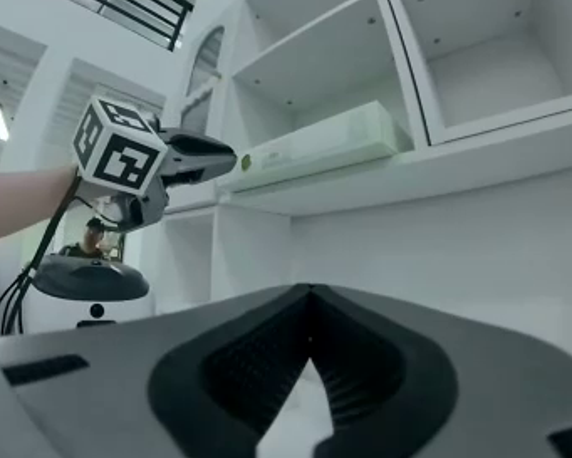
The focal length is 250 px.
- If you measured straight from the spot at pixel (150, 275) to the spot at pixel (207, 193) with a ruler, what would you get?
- approx. 96.7 centimeters
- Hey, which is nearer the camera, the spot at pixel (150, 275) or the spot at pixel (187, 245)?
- the spot at pixel (187, 245)
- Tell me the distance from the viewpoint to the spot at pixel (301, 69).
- approx. 51.2 centimeters
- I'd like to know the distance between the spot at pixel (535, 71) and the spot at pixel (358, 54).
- approx. 38.7 centimeters
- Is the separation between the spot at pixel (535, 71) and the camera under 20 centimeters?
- no
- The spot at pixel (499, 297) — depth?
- approx. 37.6 centimeters
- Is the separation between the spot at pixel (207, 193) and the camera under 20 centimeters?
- no
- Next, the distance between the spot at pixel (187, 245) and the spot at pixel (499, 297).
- approx. 76.0 centimeters
